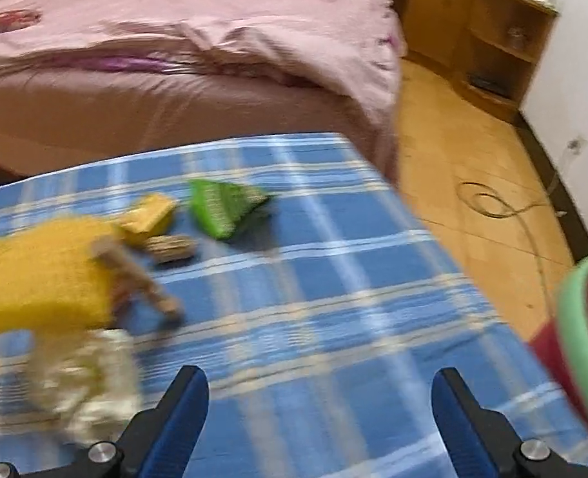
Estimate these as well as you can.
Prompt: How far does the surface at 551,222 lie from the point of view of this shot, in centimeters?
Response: The surface at 551,222 sits about 139.8 centimeters away.

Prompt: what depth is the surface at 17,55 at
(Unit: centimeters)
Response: Roughly 81.8 centimeters.

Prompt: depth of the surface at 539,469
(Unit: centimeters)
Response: 6.0 centimeters.

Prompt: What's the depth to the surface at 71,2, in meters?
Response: It's about 1.364 meters away.

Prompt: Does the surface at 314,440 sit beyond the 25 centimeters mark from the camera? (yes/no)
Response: No

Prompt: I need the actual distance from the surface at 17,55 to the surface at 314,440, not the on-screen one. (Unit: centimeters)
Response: I'd say 119.1 centimeters.

